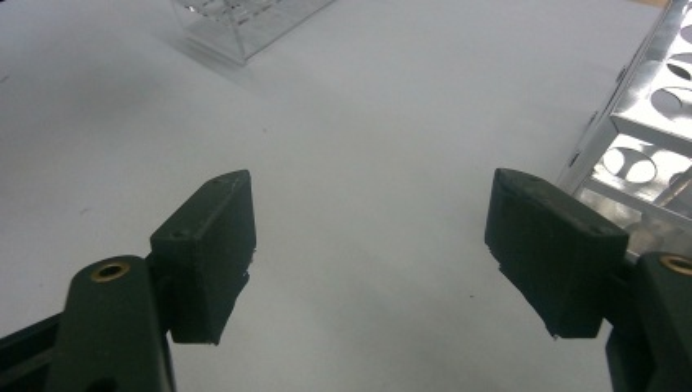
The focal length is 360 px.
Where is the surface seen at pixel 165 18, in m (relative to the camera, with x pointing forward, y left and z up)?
(0.327, 0.167, 0.164)

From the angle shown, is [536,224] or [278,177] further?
[278,177]

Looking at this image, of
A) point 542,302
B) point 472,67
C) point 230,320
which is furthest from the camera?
point 472,67

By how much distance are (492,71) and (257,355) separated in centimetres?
23.4

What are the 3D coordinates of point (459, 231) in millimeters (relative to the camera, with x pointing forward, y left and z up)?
(178, -57, -18)

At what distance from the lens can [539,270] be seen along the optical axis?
0.268ft

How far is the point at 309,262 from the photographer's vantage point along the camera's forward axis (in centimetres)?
17.3

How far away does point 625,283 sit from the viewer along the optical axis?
6.8 centimetres

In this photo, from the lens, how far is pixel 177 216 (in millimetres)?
76

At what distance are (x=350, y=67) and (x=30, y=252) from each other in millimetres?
225

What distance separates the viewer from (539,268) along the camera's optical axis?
8.2cm

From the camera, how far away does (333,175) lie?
20.4cm

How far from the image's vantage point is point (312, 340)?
15.1 cm

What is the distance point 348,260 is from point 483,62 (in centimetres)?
18.3

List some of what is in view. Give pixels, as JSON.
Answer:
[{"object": "clear rack", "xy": [247, 22]}]

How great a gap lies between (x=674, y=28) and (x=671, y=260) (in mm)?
133

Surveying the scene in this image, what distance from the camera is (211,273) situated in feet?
0.239
